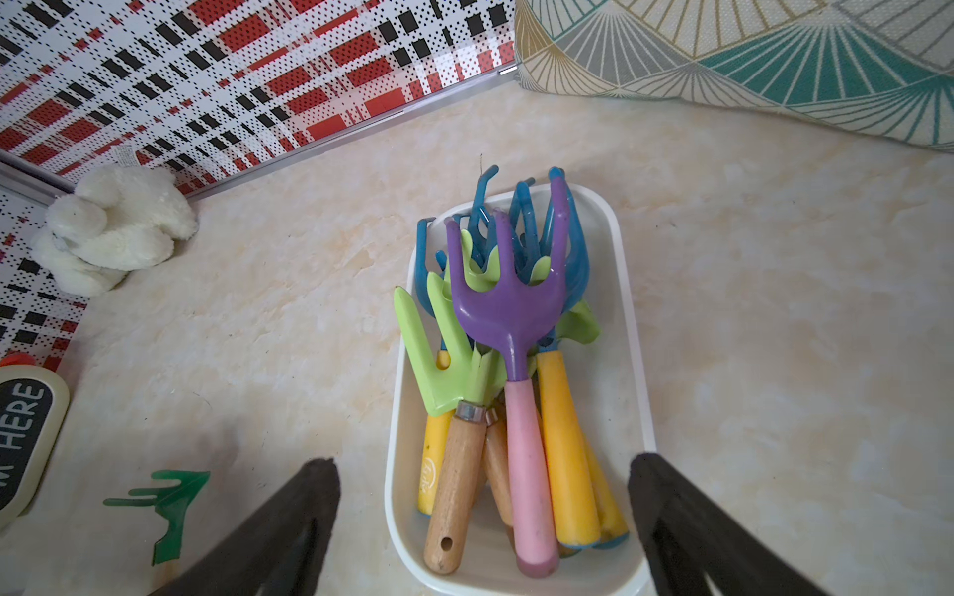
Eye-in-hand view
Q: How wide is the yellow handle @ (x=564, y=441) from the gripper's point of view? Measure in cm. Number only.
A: 2.4
